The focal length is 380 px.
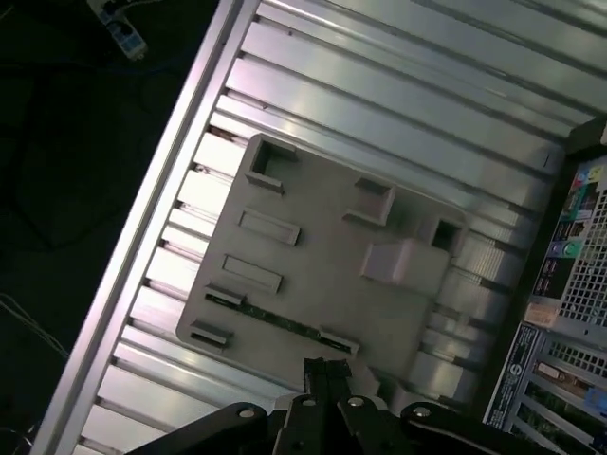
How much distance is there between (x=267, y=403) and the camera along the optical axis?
1.155ft

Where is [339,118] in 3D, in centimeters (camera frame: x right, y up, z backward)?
(3.5, 11.0, -36.4)

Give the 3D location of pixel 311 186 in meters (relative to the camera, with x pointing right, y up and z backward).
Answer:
(0.008, 0.043, -0.354)

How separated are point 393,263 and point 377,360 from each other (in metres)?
0.159

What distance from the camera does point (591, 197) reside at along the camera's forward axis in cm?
31.6

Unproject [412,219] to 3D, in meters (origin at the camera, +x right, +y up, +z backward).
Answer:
(0.103, 0.012, -0.354)

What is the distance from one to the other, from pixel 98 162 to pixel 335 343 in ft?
3.715

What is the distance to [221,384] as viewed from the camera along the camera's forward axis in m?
0.352

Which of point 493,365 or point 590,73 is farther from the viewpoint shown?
point 590,73

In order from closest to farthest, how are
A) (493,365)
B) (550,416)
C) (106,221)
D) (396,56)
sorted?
(550,416), (493,365), (396,56), (106,221)

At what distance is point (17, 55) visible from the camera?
45.37 inches

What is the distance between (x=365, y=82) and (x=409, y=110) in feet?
0.165

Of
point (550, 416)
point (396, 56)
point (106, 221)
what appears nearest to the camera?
point (550, 416)

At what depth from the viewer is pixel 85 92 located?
118.0 cm

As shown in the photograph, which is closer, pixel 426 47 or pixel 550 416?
pixel 550 416

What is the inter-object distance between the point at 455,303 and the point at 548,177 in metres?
0.155

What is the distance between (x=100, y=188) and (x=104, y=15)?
1.763 ft

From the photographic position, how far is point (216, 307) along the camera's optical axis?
1.135ft

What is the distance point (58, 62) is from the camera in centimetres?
111.6

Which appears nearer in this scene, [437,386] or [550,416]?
[550,416]

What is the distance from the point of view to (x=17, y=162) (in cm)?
116.7

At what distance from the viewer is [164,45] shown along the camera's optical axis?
1.195 meters

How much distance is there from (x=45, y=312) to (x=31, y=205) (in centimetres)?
34.1
